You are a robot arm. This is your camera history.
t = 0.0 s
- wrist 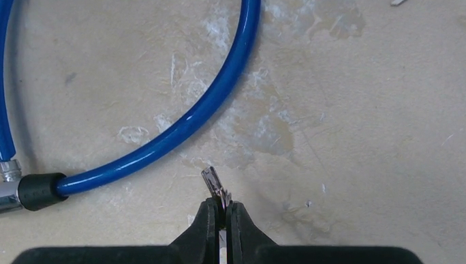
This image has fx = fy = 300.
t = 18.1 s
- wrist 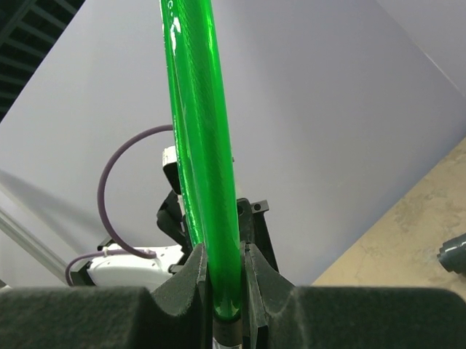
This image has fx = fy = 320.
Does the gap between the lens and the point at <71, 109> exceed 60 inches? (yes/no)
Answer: no
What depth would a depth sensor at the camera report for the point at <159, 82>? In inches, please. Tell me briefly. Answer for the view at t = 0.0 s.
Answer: Estimated at 7.8 inches.
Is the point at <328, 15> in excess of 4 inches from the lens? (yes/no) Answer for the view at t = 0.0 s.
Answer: yes
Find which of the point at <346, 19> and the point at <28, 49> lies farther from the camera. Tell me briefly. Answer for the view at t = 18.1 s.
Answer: The point at <28, 49>, by depth.
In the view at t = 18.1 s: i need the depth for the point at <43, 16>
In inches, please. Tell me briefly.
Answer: That's 93.0 inches.
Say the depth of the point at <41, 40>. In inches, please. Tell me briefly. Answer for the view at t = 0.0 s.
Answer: I'd say 8.2 inches.
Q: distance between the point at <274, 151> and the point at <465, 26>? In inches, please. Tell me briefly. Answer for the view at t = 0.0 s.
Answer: ~5.2 inches
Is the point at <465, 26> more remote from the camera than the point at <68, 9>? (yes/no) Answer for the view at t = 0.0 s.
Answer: no
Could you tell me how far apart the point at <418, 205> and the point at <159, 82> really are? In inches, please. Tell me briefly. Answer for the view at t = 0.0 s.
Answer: Roughly 7.1 inches.
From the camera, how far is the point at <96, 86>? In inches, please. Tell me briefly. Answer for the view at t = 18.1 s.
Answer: Roughly 32.9 inches from the viewpoint.
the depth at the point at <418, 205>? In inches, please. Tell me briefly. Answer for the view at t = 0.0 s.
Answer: Estimated at 6.9 inches.
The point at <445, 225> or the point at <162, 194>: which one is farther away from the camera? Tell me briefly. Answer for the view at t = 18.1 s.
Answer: The point at <162, 194> is further.
